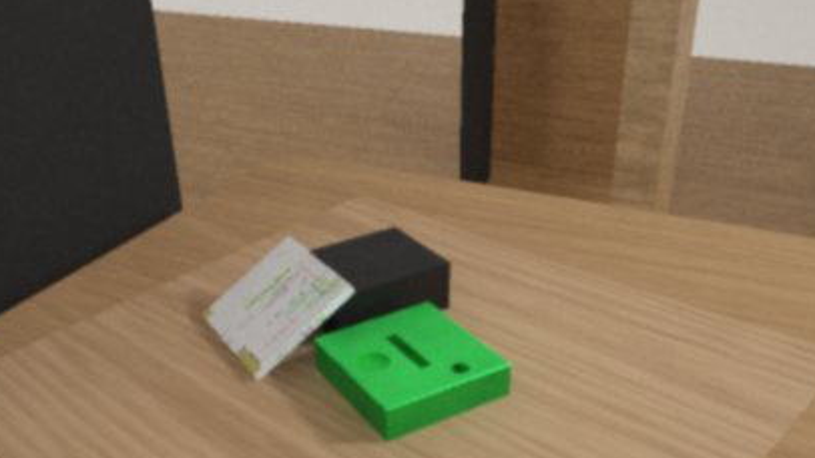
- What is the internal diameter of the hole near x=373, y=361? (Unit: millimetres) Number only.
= 23
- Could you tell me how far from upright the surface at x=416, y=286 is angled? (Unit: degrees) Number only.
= 1
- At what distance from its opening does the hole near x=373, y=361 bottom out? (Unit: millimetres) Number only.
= 4
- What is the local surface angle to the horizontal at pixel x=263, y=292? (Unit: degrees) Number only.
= 30
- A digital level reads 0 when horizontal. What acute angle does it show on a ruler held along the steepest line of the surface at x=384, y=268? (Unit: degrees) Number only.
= 0
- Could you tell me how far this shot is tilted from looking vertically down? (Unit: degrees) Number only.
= 65
